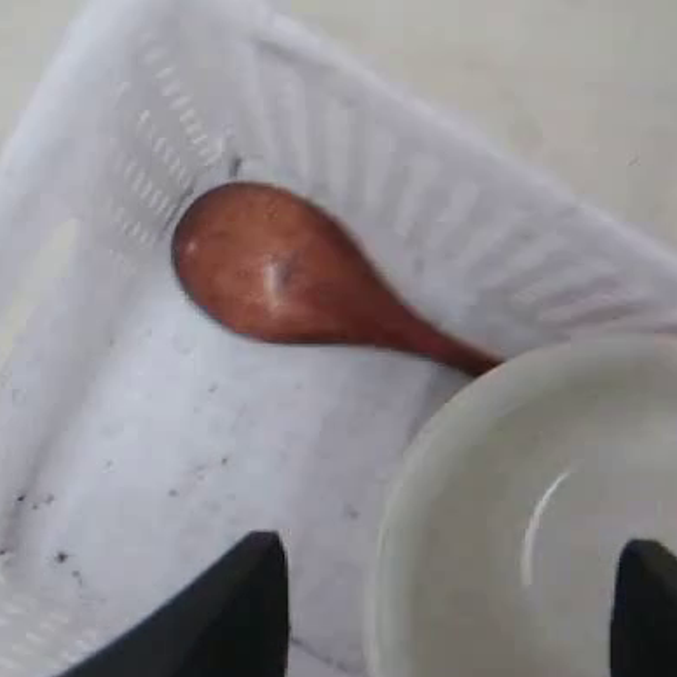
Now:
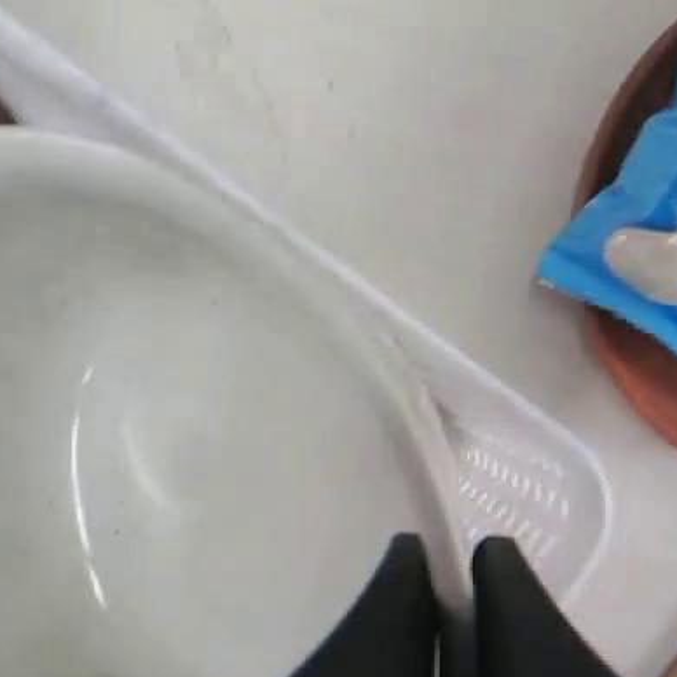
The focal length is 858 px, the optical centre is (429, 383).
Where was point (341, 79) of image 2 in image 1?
[649, 154]
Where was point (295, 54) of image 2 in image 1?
[606, 137]
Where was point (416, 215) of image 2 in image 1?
out of view
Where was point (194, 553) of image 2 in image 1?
out of view
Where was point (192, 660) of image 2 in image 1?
out of view
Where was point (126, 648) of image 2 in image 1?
out of view
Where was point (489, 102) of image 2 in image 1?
out of view
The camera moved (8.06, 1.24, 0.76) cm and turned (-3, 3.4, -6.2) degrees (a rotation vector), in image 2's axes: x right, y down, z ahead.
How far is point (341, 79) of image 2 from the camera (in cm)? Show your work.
In image 1: (649, 154)
Lens distortion: small
Without the rotation = (649, 154) rotated by (3, -3.4, 6.2) degrees = (624, 131)
Shift in x = 624 - 341 = 283 px
Pixels from centre = 624 - 429 = 195 px
Depth = (focal length * move right - pixels from centre * move ahead) / shift = (858 * 8.06 - 195 * 0.76) / 283 = (6915.48 - 148.2) / 283 = 6767.28 / 283 = 23.9 cm
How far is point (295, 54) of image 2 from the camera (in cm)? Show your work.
In image 1: (606, 137)
Lens distortion: small
Without the rotation = (606, 137) rotated by (3, -3.4, 6.2) degrees = (584, 109)
Shift in x = 584 - 295 = 289 px
Pixels from centre = 584 - 429 = 155 px
Depth = (focal length * move right - pixels from centre * move ahead) / shift = (858 * 8.06 - 155 * 0.76) / 289 = (6915.48 - 117.8) / 289 = 6797.68 / 289 = 23.5 cm
